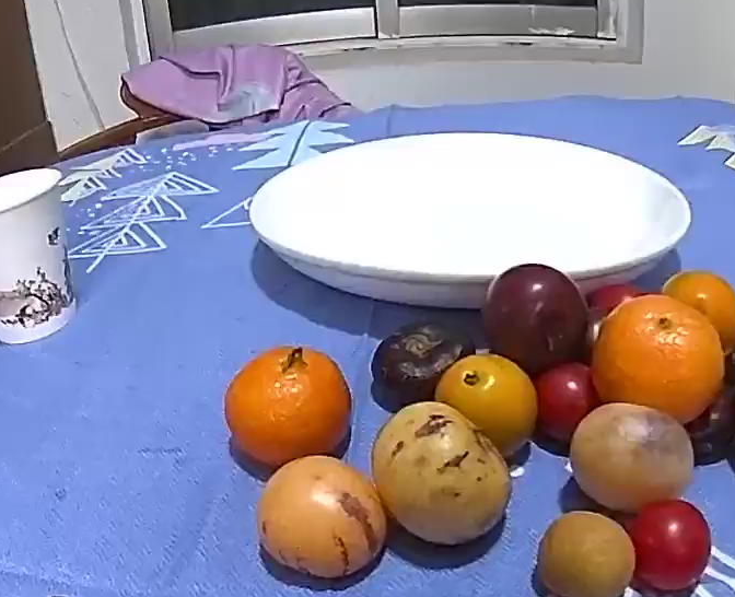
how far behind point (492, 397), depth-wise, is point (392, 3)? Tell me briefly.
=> Point (392, 3) sits 49.8 inches further back.
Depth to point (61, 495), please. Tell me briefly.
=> Close to 9.2 inches.
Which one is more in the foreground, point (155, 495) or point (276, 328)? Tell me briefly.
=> Point (155, 495) is nearer.
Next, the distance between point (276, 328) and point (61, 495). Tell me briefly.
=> Around 5.4 inches.
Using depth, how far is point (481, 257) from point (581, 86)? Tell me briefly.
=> About 50.5 inches.
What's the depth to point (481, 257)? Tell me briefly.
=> Roughly 14.6 inches from the viewpoint.
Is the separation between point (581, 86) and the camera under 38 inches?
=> No.
